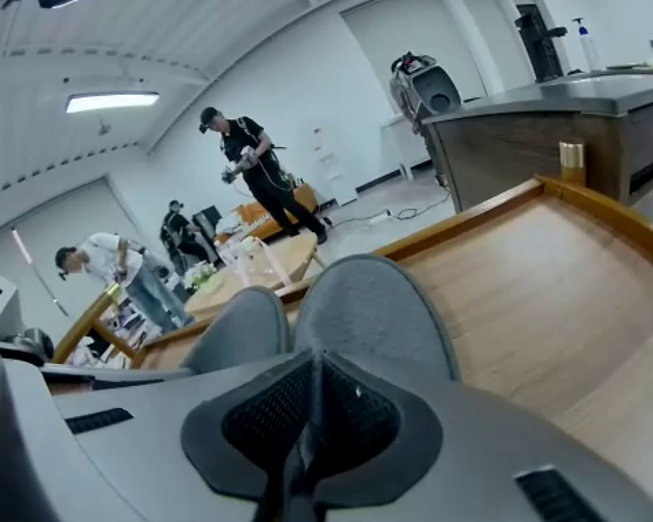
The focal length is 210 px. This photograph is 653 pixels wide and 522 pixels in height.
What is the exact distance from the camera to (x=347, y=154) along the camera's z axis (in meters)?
2.700

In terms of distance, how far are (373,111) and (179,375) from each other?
3.114m

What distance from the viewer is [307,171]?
290.0 centimetres

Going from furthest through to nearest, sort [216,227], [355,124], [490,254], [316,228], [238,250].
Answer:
[216,227], [355,124], [316,228], [238,250], [490,254]

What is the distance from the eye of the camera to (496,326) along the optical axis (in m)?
0.099

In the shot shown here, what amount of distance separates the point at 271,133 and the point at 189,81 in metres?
1.360

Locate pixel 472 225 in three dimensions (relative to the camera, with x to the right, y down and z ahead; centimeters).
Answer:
(12.8, -3.0, 16.1)

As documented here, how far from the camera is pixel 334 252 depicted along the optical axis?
5.948 feet

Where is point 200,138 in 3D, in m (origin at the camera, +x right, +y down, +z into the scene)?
(-2.051, -1.997, 2.736)

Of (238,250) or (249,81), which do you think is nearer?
(238,250)

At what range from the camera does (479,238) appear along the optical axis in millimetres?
150

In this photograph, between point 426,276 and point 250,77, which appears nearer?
point 426,276

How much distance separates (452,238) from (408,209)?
1785 mm

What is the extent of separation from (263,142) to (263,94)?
59.50 inches

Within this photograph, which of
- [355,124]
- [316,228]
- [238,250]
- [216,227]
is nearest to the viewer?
[238,250]

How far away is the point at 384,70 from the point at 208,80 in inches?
95.64

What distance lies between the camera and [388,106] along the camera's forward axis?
2283 millimetres

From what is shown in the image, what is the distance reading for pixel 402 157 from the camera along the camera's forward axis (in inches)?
89.26

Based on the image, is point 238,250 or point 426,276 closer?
point 426,276

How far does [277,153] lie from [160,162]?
2.368 metres

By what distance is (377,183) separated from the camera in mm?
2868

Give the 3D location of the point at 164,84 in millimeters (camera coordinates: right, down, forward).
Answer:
(-2171, -2368, 1796)

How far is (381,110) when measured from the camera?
232.6cm
